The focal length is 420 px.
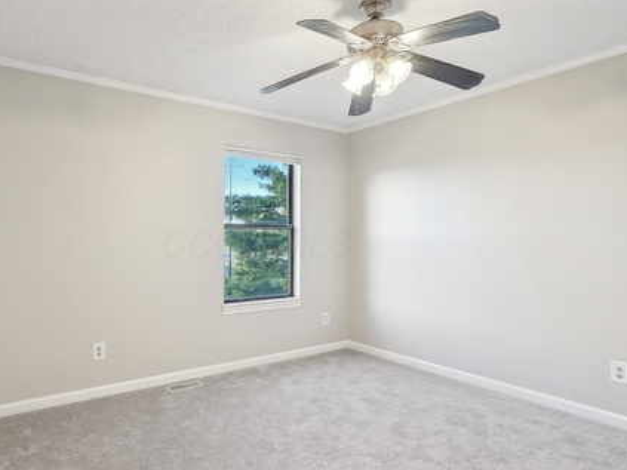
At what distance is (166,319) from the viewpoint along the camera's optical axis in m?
3.31

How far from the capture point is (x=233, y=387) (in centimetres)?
328

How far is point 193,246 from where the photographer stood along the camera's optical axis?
11.5 feet

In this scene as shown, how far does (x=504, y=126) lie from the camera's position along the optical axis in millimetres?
3487

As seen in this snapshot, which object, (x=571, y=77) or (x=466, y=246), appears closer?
(x=571, y=77)

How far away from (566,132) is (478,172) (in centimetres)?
65

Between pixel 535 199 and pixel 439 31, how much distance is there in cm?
186

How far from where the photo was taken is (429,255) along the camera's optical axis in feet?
13.0

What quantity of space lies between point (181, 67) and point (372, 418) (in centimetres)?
271

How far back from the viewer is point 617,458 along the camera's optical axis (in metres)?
2.50

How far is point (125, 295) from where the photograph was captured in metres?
3.09

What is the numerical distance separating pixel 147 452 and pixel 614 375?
2901mm

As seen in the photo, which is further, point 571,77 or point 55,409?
point 571,77

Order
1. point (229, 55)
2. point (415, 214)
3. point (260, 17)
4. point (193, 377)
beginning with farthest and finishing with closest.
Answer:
1. point (415, 214)
2. point (193, 377)
3. point (229, 55)
4. point (260, 17)

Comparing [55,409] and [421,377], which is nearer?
[55,409]

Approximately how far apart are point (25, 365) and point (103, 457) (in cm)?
100

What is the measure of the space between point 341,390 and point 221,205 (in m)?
1.82

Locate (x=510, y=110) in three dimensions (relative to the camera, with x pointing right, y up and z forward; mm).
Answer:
(1455, 934, 3456)

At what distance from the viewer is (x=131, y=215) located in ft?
10.3

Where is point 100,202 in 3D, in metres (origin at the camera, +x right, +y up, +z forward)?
(-1.59, 0.24, 2.97)

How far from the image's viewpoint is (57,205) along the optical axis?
277 cm

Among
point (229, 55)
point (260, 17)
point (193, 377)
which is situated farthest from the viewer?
point (193, 377)

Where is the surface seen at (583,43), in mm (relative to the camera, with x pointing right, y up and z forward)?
(1619, 1165, 2869)
